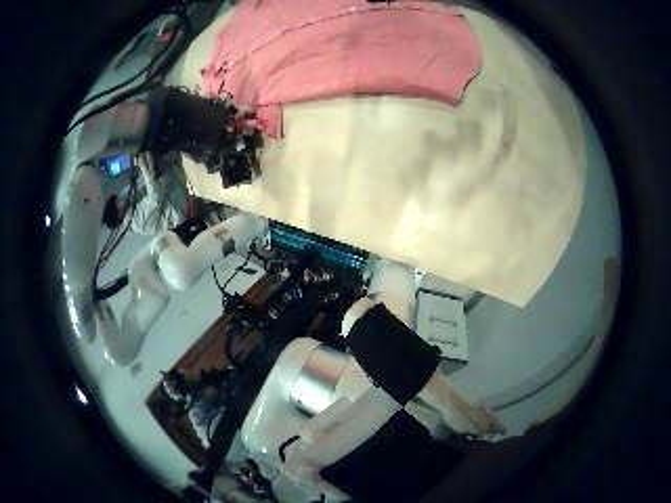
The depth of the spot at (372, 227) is 0.294 m.
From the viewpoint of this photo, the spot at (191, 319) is 1.221 m away.
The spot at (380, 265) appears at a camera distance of 0.340 m.
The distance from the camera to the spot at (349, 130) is 0.218 m.
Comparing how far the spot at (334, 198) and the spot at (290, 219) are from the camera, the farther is the spot at (290, 219).
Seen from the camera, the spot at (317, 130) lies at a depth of 0.237 m.
